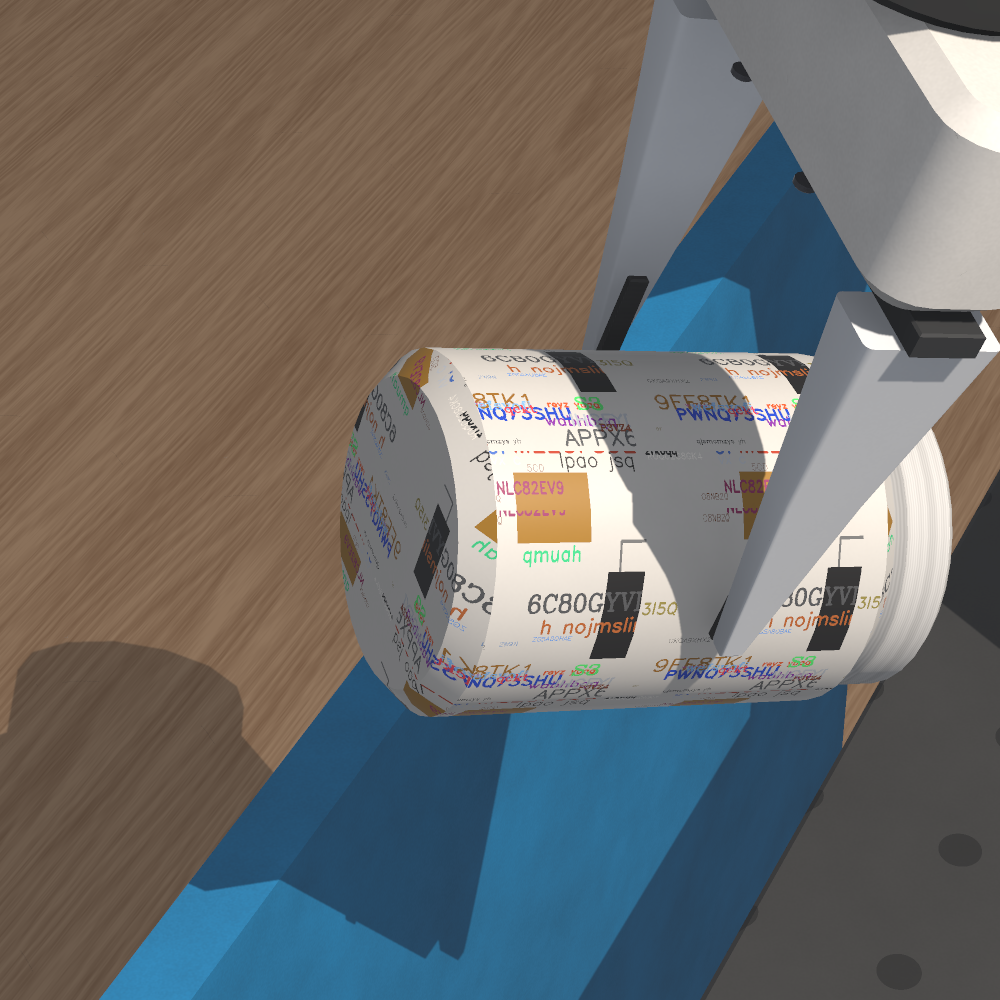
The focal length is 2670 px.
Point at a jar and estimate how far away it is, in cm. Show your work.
Pixel: (611, 535)
Edge pixels: (340, 532), (951, 532)
Apparent size = 951 − 340 = 611 px
Real size ≈ 13.6 cm
Distance = focal length × real size / apparent size = 2670 × 13.6 / 611 = 59.4 cm
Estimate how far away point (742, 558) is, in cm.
54.4
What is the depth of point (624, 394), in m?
0.565
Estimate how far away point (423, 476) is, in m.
0.559
